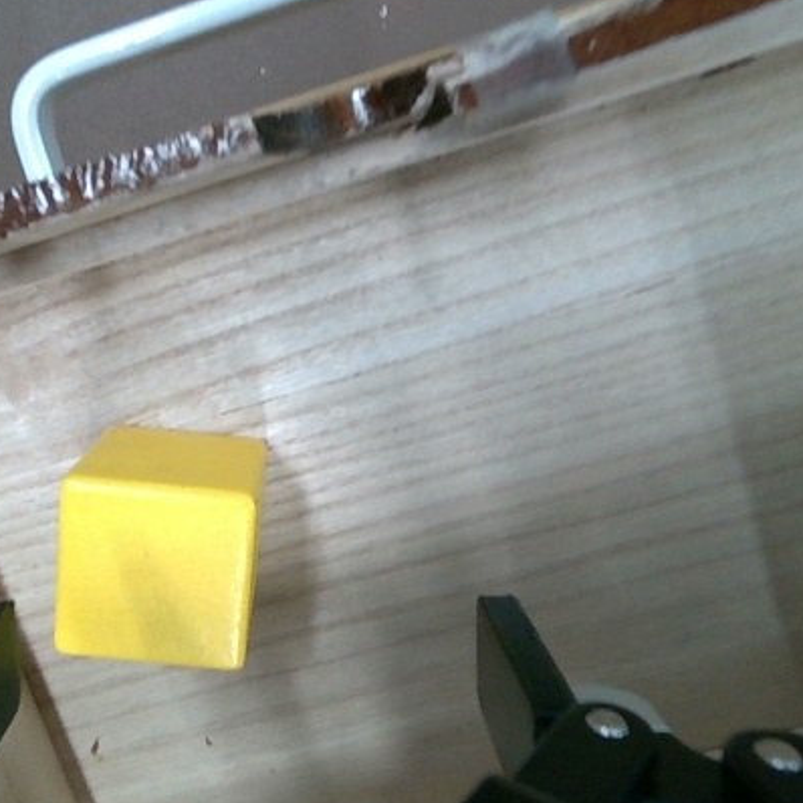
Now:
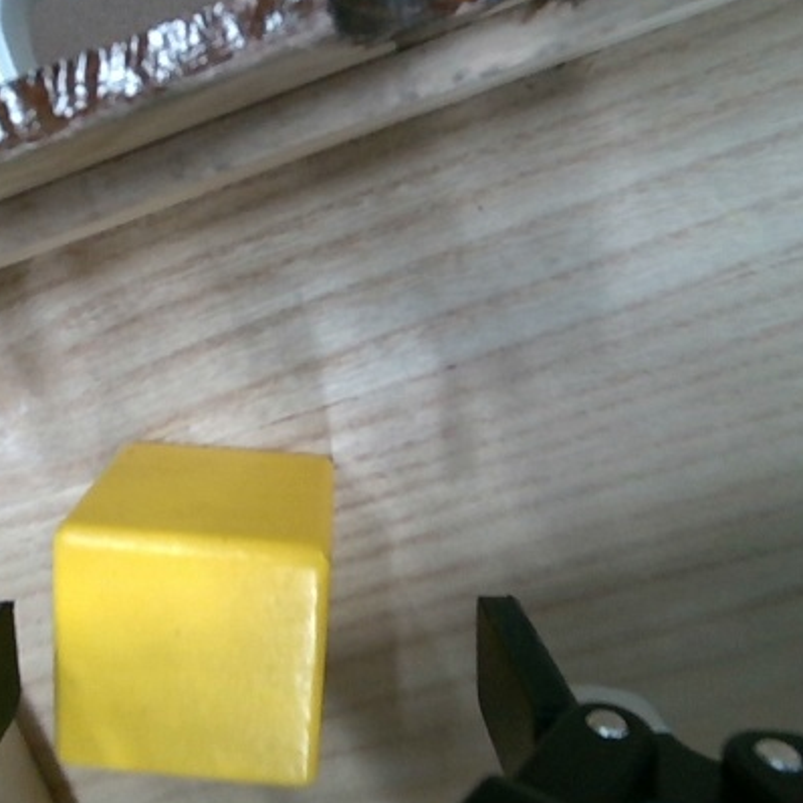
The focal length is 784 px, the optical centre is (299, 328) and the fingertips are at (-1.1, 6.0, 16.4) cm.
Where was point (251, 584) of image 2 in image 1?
[200, 520]
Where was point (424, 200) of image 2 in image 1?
[338, 251]
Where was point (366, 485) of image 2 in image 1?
[292, 462]
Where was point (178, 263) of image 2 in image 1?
[155, 291]
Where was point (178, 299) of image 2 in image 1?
[154, 318]
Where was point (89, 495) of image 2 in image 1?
[81, 463]
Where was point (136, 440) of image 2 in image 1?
[117, 425]
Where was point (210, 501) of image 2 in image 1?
[173, 465]
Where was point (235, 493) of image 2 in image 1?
[191, 460]
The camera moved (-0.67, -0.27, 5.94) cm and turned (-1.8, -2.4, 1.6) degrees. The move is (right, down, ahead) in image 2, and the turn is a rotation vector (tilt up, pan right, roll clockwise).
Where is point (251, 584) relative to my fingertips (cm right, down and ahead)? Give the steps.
In image 1: (200, 520)
Lens distortion: small
With the camera's turn undone = (200, 520) rotated by (1.8, 2.4, -1.6) degrees = (239, 496)
Disparity in y = 496 - 584 = -88 px
Pixels from centre = 496 - 328 = 168 px
Depth = (focal length * move down - pixels from centre * move ahead) / disparity = (784 * (-0.27) - 168 * 5.94) / (-88) = (-211.68 - 997.92) / (-88) = -1209.6 / (-88) = 13.7 cm
Right of the camera = (x - centre x) * depth / focal length = (251 - 299) * 13.7 / 784 = -0.8 cm
Down from the camera = (y - centre y) * depth / focal length = (584 - 328) * 13.7 / 784 = 4.5 cm
Offset = (right, down, depth) - fingertips = (-0.8, 4.5, 13.7) - (-1.1, 6.0, 16.4) = (0.3, -1.5, -2.7) cm
Between the fingers? maybe
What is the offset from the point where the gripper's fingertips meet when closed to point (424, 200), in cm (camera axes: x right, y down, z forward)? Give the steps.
In image 1: (338, 251)
Lens distortion: small
With the camera's turn undone = (338, 251) rotated by (1.8, 2.4, -1.6) degrees = (369, 224)
Disparity in x = 369 - 424 = -55 px
Pixels from centre = 369 - 299 = 70 px
Depth = (focal length * move right - pixels from centre * move ahead) / disparity = (784 * (-0.67) - 70 * 5.94) / (-55) = (-525.28 - 415.8) / (-55) = -941.08 / (-55) = 17.1 cm
Right of the camera = (x - centre x) * depth / focal length = (424 - 299) * 17.1 / 784 = 2.7 cm
Down from the camera = (y - centre y) * depth / focal length = (200 - 328) * 17.1 / 784 = -2.8 cm
Offset = (right, down, depth) - fingertips = (2.7, -2.8, 17.1) - (-1.1, 6.0, 16.4) = (3.8, -8.8, 0.7) cm
Between the fingers? no
